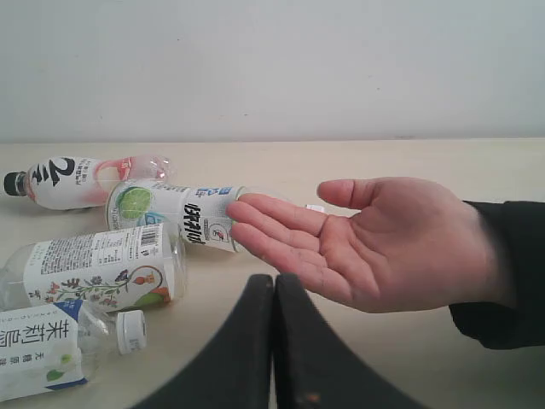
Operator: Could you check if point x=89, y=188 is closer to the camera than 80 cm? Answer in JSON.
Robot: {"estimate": true}
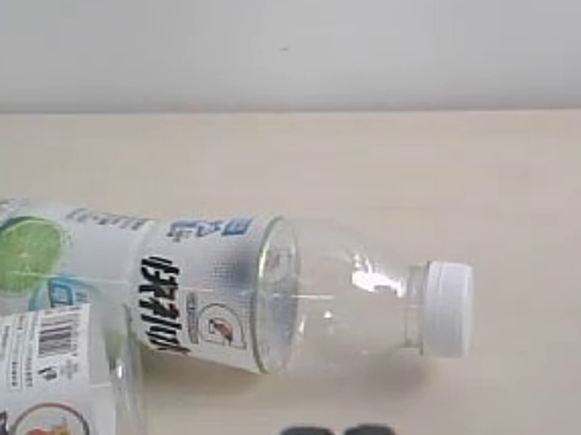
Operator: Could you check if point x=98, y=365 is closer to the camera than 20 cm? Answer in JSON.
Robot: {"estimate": false}
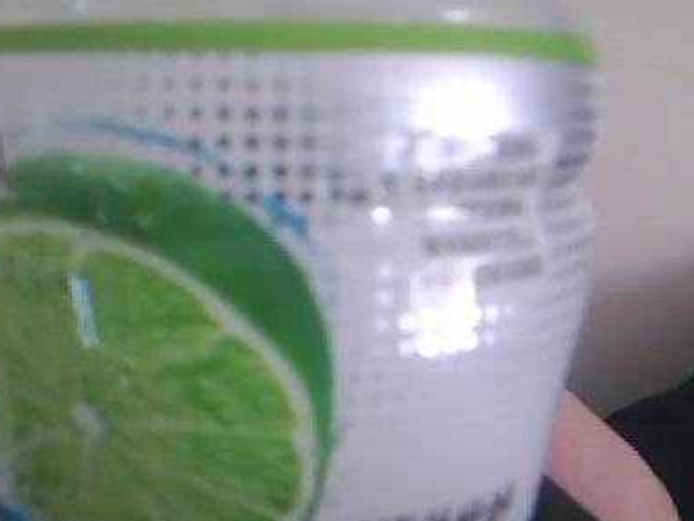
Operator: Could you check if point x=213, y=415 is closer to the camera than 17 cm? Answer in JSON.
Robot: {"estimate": true}
